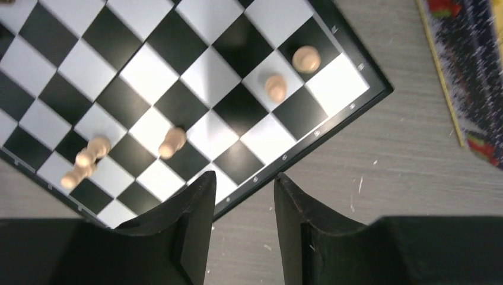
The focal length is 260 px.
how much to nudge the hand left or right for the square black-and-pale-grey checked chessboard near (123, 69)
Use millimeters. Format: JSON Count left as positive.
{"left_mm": 86}
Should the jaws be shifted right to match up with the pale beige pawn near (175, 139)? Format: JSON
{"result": false}
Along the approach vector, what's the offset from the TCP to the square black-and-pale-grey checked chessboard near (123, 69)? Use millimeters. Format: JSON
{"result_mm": 77}
